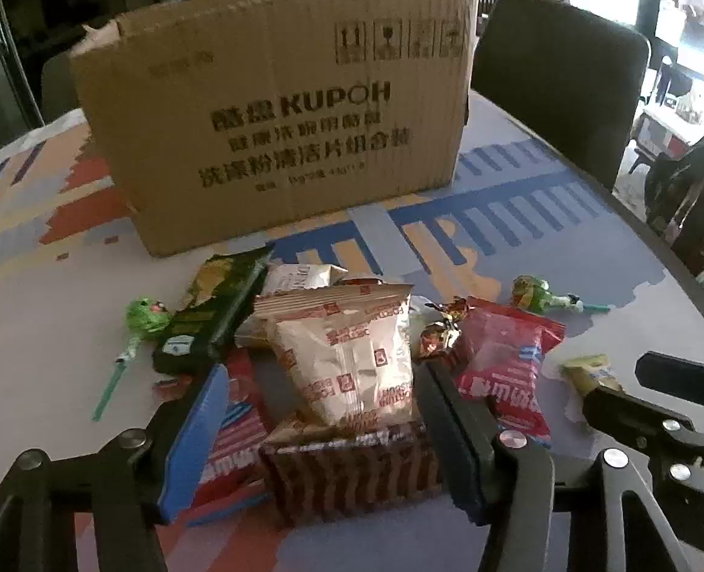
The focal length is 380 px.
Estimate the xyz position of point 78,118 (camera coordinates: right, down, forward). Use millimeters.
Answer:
(-442, -273, 446)

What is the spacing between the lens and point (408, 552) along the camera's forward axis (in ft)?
0.414

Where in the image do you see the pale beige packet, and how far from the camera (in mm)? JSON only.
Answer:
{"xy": [347, 362], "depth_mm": 140}

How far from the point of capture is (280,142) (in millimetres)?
198

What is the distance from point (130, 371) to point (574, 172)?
0.381 metres

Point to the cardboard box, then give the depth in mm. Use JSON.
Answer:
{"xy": [276, 100], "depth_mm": 176}

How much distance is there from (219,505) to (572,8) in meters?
0.856

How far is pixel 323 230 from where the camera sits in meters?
0.246

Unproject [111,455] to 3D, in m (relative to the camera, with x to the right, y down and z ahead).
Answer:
(-0.051, 0.037, 0.062)

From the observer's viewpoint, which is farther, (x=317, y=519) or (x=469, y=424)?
(x=317, y=519)

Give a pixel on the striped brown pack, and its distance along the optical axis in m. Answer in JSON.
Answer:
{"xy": [353, 472], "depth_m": 0.127}

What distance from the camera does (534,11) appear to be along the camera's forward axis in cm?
53.1

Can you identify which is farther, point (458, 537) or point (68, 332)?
point (68, 332)

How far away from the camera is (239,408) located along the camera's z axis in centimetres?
15.4

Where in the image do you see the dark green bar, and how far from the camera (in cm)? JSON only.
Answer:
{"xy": [209, 314], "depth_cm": 17.8}

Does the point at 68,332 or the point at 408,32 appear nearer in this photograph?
the point at 408,32

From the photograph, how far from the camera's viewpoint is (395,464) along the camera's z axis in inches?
5.12

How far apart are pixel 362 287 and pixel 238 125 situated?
10.8 centimetres

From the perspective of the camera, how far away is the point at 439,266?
0.225m

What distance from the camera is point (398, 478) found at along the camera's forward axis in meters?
0.132

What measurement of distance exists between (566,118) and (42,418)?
31.74 inches
